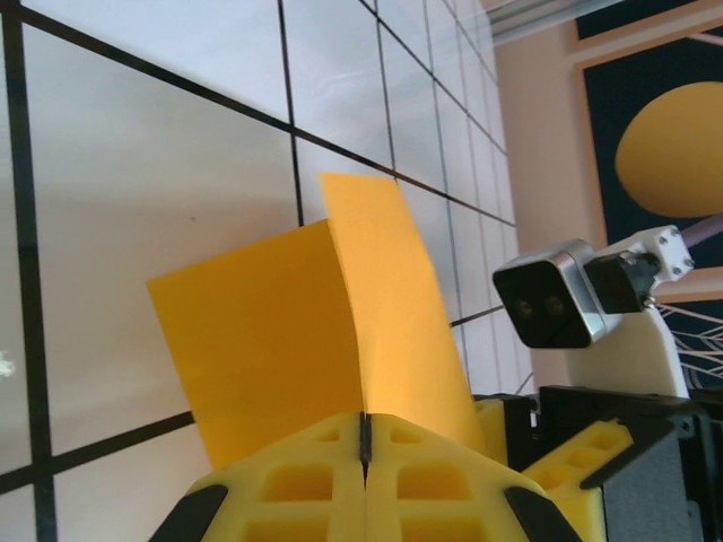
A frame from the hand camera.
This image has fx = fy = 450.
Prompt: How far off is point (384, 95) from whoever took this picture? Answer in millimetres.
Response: 272 mm

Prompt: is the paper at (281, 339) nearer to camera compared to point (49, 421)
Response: No

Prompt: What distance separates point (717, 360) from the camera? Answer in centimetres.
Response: 57.3 cm

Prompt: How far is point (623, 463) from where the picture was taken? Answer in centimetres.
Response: 12.7 cm

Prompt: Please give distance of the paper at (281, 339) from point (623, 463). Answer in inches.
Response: 4.1 in

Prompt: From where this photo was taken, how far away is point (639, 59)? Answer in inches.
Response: 24.0 in

